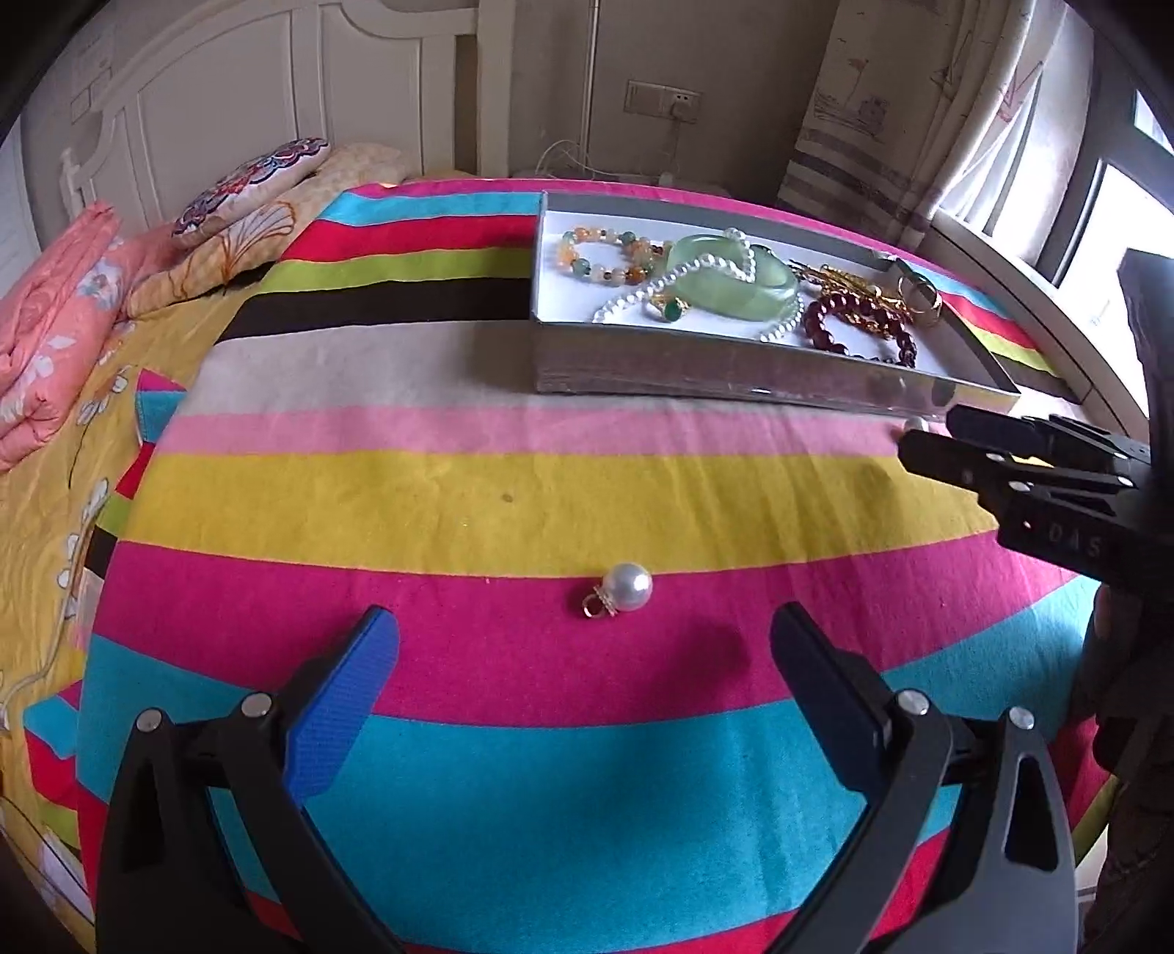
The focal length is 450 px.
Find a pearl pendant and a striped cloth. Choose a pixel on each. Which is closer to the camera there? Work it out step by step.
Pearl pendant: pixel (625, 588), depth ≈ 11.8 cm
Striped cloth: pixel (552, 780), depth ≈ 9.5 cm
Compare the depths: 9.5 < 11.8
Closer to the camera: striped cloth
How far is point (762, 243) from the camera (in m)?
0.275
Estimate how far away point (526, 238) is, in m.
0.268
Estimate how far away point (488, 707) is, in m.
0.105
